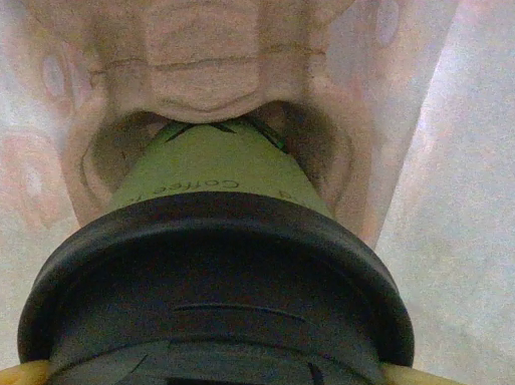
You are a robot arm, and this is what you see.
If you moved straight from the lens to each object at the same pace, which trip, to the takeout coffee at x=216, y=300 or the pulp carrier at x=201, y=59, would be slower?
the pulp carrier

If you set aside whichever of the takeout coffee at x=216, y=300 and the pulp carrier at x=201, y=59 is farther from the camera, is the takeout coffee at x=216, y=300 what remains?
yes

